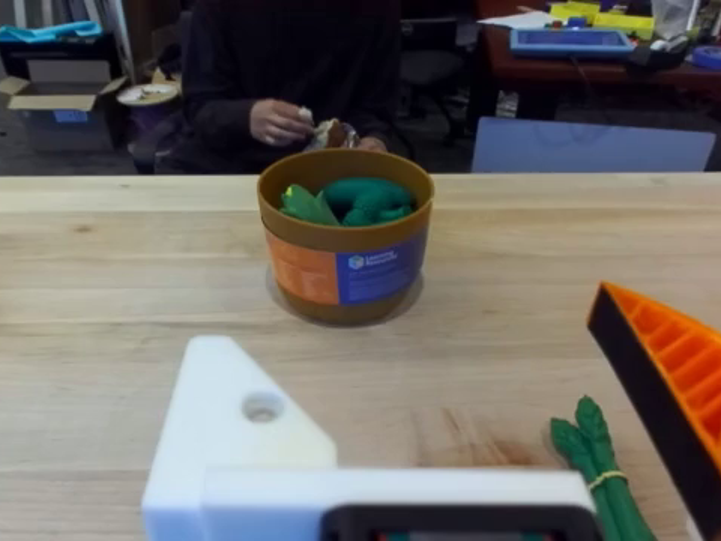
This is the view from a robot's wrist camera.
Any idea how far the point at column 251, row 81 is from the point at column 36, row 364? Give it in cm. My estimate is 95.1 cm.
which is nearer, the point at column 386, row 65 or the point at column 8, row 483 The nearer one is the point at column 8, row 483.
Any idea how far the point at column 340, row 220 is from the point at column 337, row 323? Give it in cm. I get 9.2 cm.
How far away from the viewer does the point at column 251, row 81 sit? Give it in cm. It's about 121.1 cm away.
